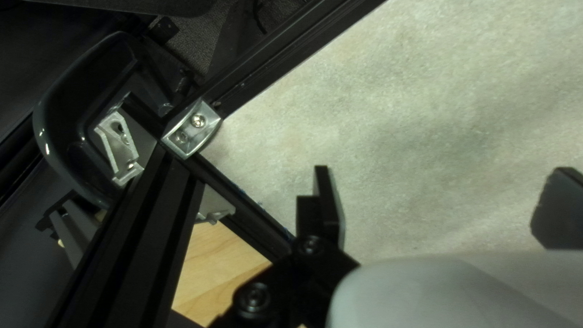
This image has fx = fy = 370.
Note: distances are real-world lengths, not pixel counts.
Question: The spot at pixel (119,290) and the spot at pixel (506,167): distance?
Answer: 25.1 cm

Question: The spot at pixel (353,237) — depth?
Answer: 30.0 cm

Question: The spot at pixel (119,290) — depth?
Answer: 14.9 cm

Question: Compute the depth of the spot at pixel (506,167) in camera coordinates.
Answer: 26.1 cm

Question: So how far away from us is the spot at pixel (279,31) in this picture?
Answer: 20.4 cm

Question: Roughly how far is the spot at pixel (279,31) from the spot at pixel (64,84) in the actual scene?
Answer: 14.3 cm

